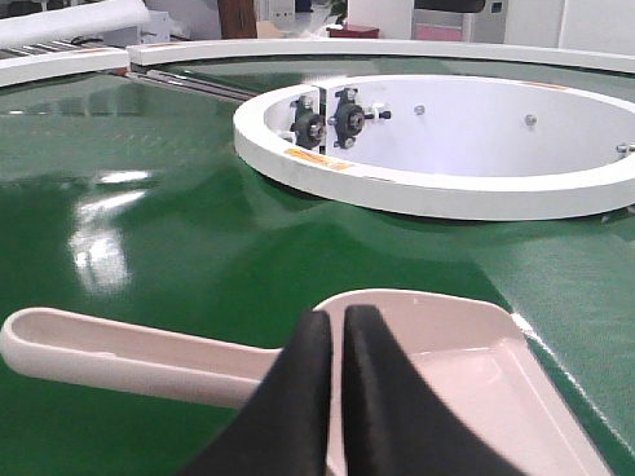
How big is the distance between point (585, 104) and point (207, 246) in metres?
0.726

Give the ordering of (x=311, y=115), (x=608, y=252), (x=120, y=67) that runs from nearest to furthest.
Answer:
(x=608, y=252), (x=311, y=115), (x=120, y=67)

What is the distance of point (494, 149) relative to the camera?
114.2 cm

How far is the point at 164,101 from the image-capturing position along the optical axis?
3.549ft

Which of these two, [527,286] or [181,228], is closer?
[527,286]

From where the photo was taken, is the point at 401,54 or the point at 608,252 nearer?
the point at 608,252

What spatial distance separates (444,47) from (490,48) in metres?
0.121

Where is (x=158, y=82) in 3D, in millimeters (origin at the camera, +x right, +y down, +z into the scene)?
(-311, -305, 1238)

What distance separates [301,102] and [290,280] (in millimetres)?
533

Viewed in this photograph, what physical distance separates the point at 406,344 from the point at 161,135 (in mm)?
585

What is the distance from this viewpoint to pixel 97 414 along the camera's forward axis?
37.0 centimetres

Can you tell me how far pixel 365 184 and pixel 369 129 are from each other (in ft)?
1.689

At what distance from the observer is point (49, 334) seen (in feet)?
0.931

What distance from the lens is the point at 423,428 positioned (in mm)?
78

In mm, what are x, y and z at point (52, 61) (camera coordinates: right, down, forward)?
(-504, -337, 1215)

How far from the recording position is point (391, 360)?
3.79 inches

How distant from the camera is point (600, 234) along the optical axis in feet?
1.971

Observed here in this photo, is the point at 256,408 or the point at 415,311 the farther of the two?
the point at 415,311

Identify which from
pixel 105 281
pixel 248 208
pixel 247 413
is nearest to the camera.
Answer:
pixel 247 413

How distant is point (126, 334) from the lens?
29.2 cm

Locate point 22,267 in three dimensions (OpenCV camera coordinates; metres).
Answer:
(-0.236, 0.023, 0.525)

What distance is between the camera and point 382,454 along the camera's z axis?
73 millimetres

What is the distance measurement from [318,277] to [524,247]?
0.640ft
